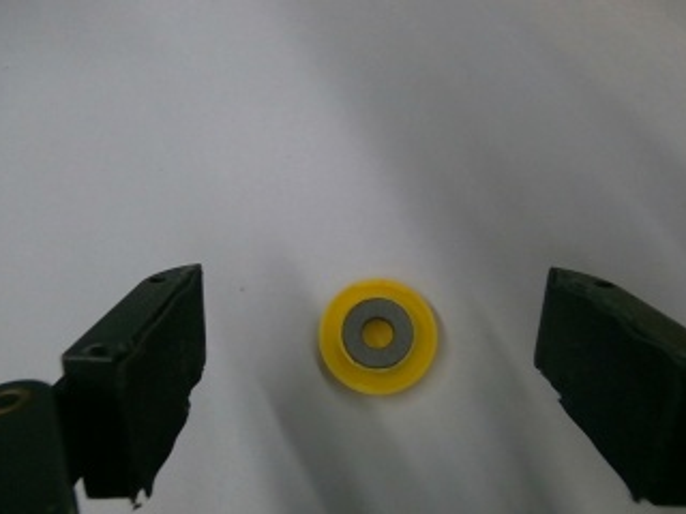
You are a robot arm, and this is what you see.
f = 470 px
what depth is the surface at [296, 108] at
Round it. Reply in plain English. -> It's roughly 0.15 metres from the lens.
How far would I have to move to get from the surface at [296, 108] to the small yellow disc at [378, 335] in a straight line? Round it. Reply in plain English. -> It's about 0.08 metres.
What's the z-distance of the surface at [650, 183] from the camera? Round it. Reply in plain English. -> 0.13 metres.
